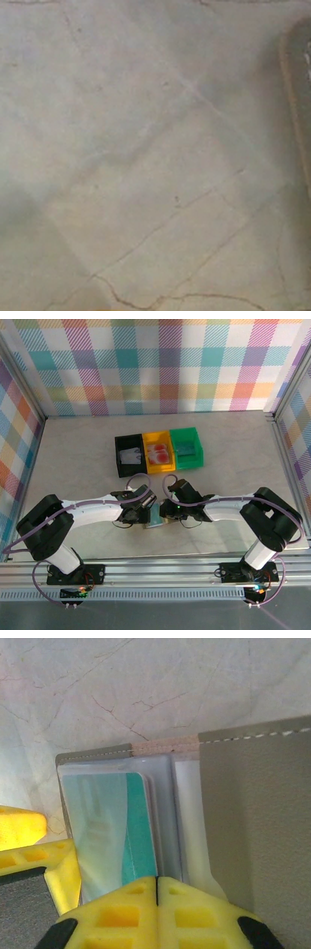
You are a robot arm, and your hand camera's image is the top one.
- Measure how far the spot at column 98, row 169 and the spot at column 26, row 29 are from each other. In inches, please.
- 0.9 in
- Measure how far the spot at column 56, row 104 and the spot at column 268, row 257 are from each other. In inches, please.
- 1.6 in
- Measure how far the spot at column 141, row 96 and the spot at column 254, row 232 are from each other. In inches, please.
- 1.1 in
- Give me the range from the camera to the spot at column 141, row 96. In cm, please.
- 8.9 cm
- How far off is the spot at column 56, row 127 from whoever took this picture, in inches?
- 3.6 in
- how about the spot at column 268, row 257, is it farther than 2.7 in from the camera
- yes
